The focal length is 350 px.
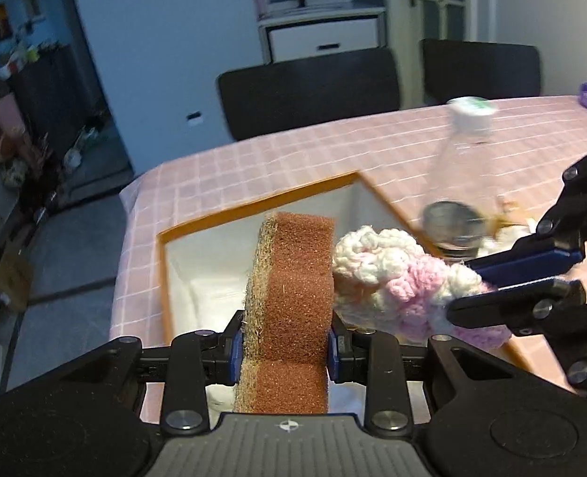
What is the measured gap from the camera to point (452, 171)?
222mm

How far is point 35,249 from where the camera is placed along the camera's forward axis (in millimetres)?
1793

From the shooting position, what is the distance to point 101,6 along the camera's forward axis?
133.4 centimetres

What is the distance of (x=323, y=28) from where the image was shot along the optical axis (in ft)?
5.848

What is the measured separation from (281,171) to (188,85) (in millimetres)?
1517

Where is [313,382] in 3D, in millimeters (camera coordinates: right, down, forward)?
(7, 50, 116)

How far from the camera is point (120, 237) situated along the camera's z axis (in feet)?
5.708

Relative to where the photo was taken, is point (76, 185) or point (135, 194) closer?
point (135, 194)

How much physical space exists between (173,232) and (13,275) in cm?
173.7

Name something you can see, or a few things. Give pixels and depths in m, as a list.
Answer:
- orange-rimmed white box [240,214]: 0.337 m
- pink checked tablecloth [521,142]: 0.588 m
- white cap [471,108]: 0.197 m
- brown sponge [291,296]: 0.125 m

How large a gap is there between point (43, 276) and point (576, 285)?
6.971 ft

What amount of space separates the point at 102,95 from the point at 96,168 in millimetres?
1410

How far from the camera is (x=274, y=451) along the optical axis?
0.053 metres

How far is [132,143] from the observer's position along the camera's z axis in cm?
192.0

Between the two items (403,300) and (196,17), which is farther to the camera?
(196,17)

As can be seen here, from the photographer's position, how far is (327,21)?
176.8 centimetres

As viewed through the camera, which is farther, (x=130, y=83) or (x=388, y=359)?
(x=130, y=83)

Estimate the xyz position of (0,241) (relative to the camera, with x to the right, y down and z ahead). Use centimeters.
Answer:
(-201.2, 2.7, 178.7)
